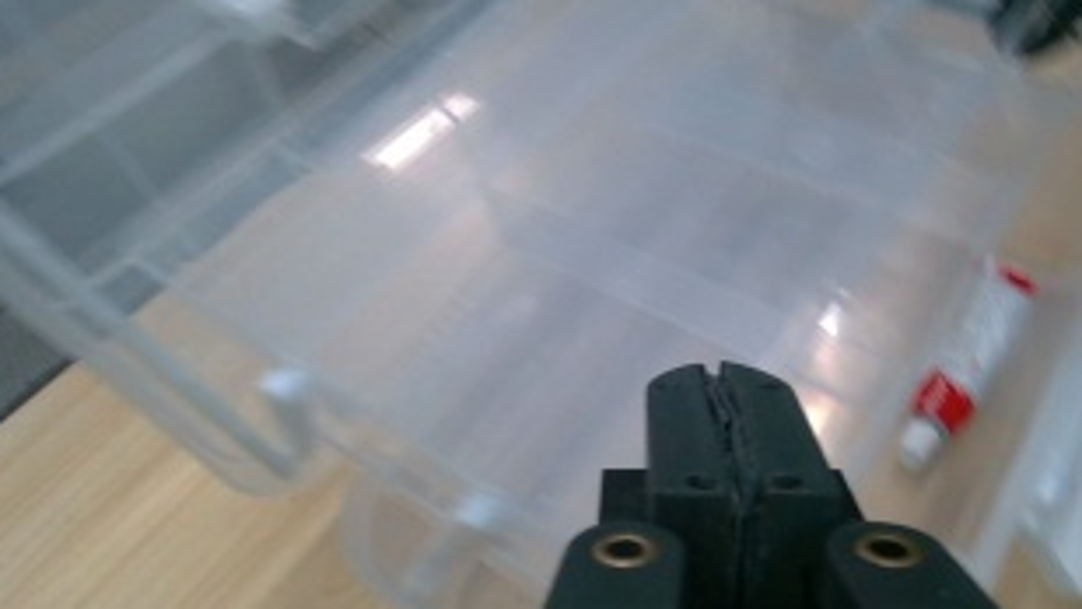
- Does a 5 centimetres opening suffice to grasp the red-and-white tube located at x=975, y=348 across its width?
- Yes.
